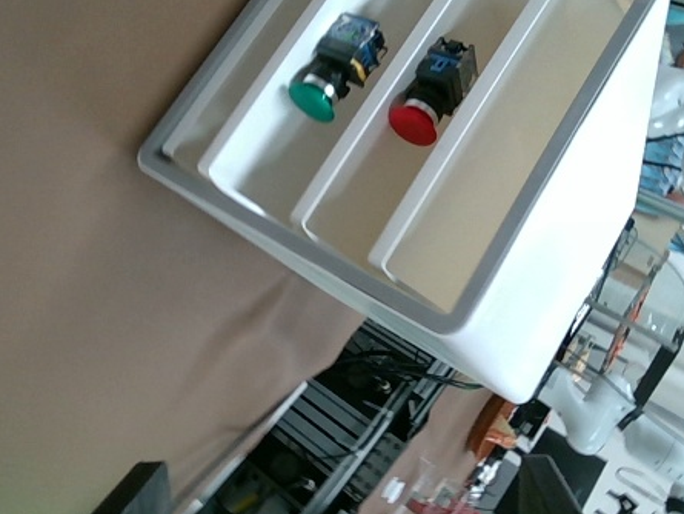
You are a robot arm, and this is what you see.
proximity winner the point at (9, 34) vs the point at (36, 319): point at (9, 34)
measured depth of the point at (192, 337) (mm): 625
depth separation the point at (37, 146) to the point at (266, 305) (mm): 301
